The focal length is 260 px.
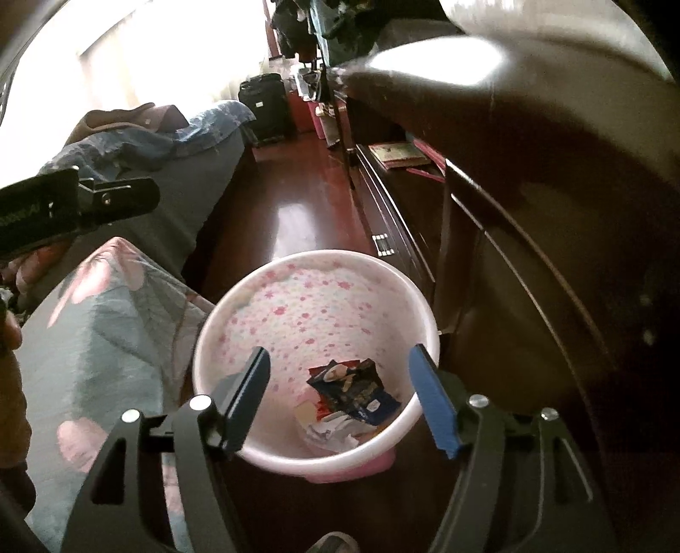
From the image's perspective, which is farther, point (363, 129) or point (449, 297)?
point (363, 129)

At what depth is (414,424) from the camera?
0.501 feet

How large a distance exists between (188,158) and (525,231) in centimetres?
114.2

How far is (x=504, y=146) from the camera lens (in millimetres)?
105

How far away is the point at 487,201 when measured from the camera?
14.1 cm

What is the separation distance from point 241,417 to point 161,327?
0.351 meters

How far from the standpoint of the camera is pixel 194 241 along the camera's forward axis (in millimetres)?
880

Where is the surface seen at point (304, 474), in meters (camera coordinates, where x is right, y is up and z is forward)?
(-0.024, -0.125, 0.136)

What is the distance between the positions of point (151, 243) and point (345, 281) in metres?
0.678

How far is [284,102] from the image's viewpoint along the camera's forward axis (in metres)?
2.035

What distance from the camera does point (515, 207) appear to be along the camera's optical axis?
115 mm

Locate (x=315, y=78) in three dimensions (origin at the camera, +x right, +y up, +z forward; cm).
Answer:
(-15.8, 122.7, 121.0)

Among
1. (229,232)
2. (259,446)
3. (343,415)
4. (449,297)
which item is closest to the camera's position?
(259,446)

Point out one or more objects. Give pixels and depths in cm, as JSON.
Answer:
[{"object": "dark blue snack wrapper", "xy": [357, 391], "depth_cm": 36.0}]

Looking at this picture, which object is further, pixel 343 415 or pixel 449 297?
pixel 343 415

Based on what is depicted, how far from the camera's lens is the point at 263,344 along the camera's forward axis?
0.310 m

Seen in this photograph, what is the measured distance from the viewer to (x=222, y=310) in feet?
0.821

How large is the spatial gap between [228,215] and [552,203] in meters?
1.487
